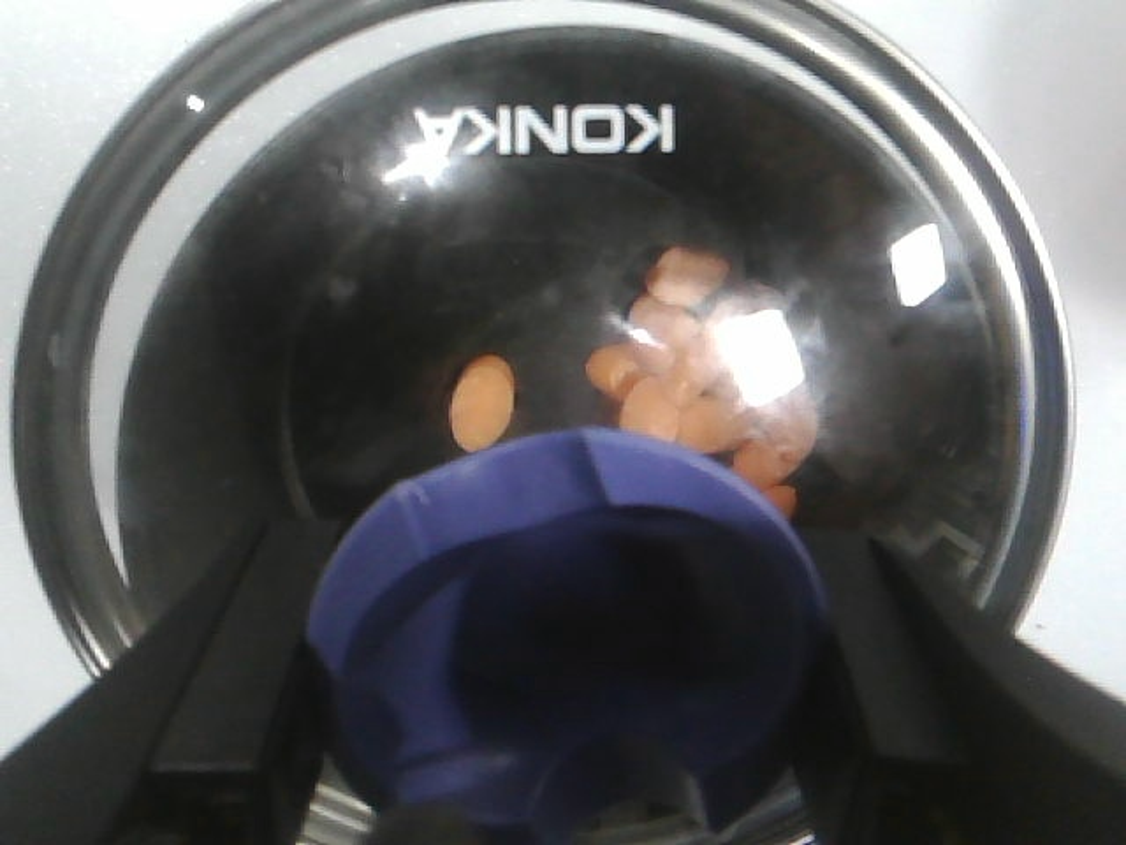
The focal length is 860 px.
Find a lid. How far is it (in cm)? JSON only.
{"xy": [373, 206], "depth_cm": 19.7}
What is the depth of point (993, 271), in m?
0.168
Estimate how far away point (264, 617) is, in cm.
8.7
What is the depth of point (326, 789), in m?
0.159
